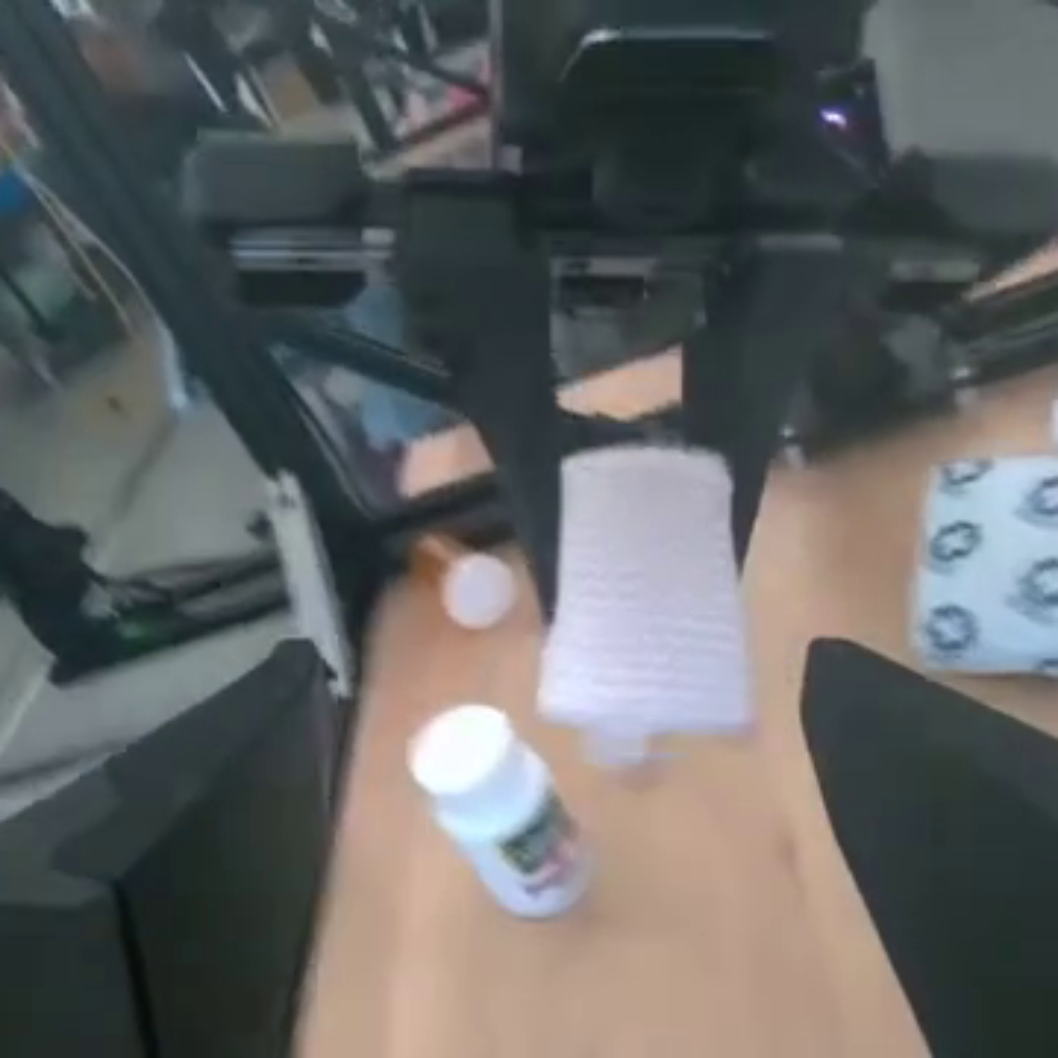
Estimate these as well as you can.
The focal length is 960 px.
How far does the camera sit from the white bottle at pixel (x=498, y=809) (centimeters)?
38.7 cm
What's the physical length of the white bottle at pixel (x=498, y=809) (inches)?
4.0 in
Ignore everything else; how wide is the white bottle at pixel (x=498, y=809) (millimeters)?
46 mm
